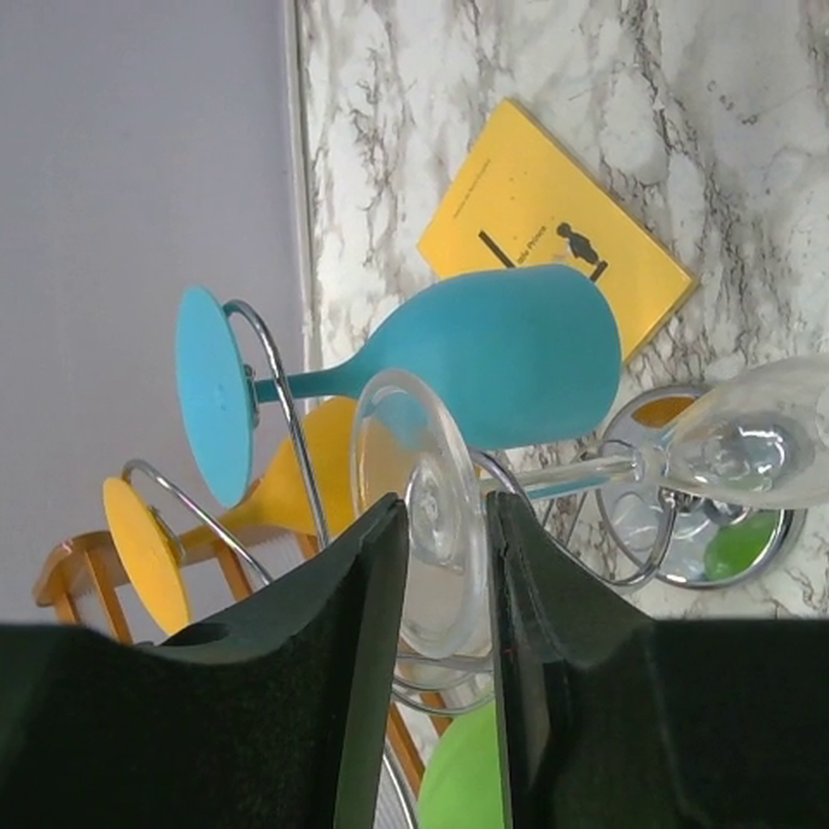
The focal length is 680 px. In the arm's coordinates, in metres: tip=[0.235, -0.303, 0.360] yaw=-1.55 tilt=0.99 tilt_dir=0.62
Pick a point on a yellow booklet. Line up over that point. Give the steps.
Yellow booklet: at (520, 206)
Where the gripper would land: (471, 501)
Offset right in the picture ≈ -0.226 m, ignoring height (the point only appears right of the landing spot because of the viewpoint)
Offset up in the picture ≈ 0.143 m
Picture right, in the arm's axes = (cos(yaw), sin(yaw)) = (cos(-1.55), sin(-1.55)) = (0.021, -1.000)
Picture up, in the arm's axes = (-sin(yaw), cos(yaw)) = (1.000, 0.021)
Move = offset right × picture right + offset up × picture up = -0.226 × (0.021, -1.000) + 0.143 × (1.000, 0.021) = (0.138, 0.229) m
Goal = tip + move = (0.235, -0.303) + (0.138, 0.229) = (0.373, -0.074) m
Distance to move = √(0.138² + 0.229²) = 0.267 m
Lined up before the move (within 0.02 m)? 0.267 ≥ 0.02, so no
